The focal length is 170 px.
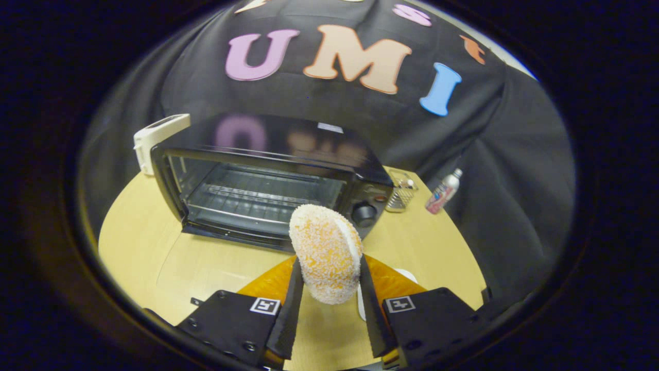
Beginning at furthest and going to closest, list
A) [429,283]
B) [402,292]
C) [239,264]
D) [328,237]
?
1. [429,283]
2. [239,264]
3. [328,237]
4. [402,292]

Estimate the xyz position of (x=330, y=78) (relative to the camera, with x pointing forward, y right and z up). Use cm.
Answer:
(46.2, -1.1, 45.6)

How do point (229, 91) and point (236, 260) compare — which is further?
point (229, 91)

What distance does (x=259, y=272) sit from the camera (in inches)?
8.34

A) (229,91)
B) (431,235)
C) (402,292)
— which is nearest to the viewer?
(402,292)

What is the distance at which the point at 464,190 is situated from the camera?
72.6 cm

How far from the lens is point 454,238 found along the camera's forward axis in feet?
1.323

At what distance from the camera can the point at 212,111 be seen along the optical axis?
1.626ft

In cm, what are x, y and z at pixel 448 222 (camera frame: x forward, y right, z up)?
(47.0, 39.1, -11.7)

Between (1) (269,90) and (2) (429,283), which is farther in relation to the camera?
(1) (269,90)

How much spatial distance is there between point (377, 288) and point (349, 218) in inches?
4.87

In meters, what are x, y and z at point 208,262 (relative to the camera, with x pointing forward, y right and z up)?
(0.190, -0.197, -0.126)

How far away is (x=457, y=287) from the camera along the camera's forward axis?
25.1 centimetres

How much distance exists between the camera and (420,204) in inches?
20.12

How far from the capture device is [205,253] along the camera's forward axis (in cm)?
19.8

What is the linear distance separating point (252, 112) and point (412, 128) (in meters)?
0.664

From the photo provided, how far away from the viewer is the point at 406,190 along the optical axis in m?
0.438

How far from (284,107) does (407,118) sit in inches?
19.28

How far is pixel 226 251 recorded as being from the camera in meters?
0.219

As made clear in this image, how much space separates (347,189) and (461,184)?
0.908 m

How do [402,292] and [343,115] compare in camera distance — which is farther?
[343,115]

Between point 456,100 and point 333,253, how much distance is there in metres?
0.879

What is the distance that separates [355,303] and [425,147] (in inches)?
30.21
